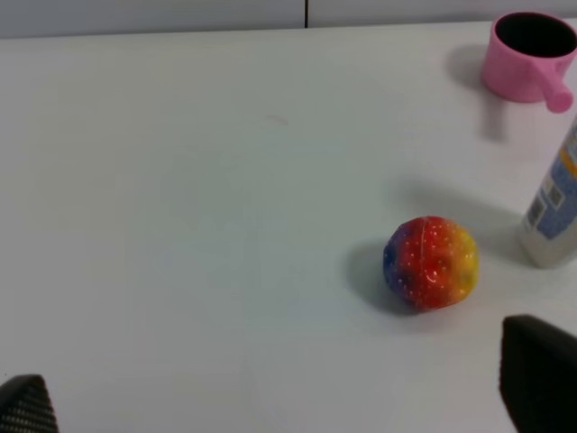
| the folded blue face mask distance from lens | No folded blue face mask visible |
| ball pixel | <432, 262> |
| point <334, 103> depth | 22 inches |
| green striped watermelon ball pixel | Not in this picture |
